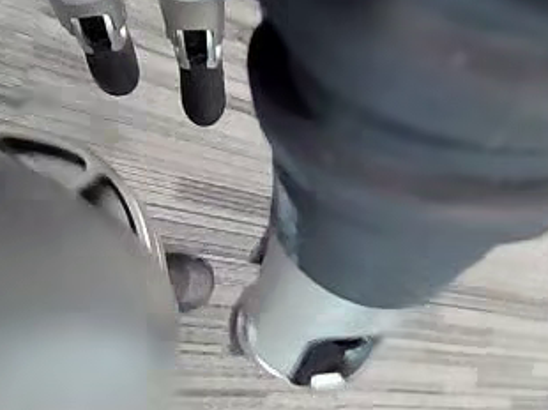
The depth of point (499, 163) is 11cm.
Between point (375, 62) and point (117, 389), the one more in the foreground is point (375, 62).
In this image, the depth of point (25, 336) is roughly 13cm.
Ranking point (363, 9) and point (230, 265) by depth, the farther comes out as point (230, 265).
The distance between the camera and point (45, 311) comes out to 14cm.
